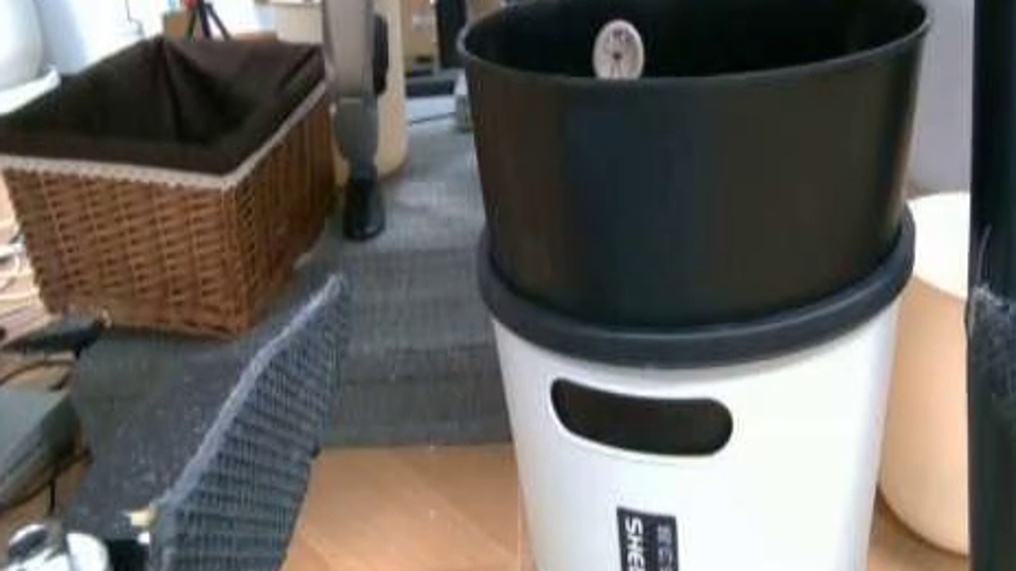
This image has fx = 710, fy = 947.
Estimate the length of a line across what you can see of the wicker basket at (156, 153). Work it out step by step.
True size ≈ 46.2 cm
Edge pixels: (156, 36), (156, 330)
Apparent size = 330 - 36 = 294 px
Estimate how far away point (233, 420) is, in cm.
8.4
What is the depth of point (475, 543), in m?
0.850
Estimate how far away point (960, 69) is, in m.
0.885
